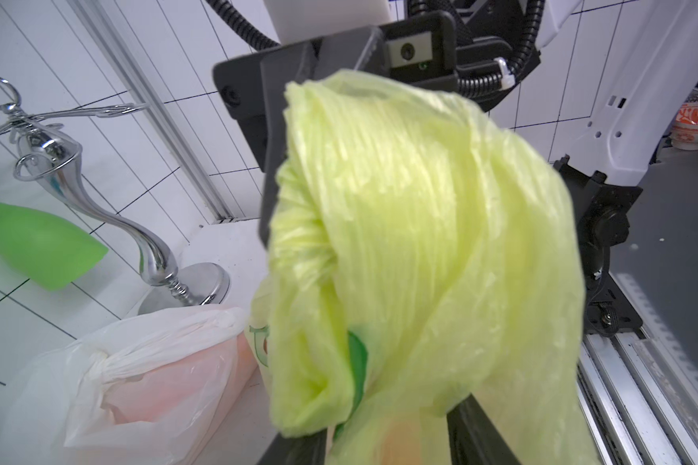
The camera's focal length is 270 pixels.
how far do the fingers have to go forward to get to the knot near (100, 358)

~0.134 m

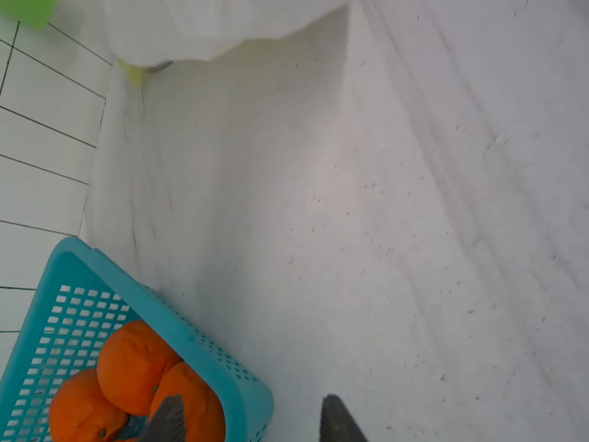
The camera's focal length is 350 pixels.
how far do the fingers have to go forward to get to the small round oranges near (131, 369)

~0.143 m

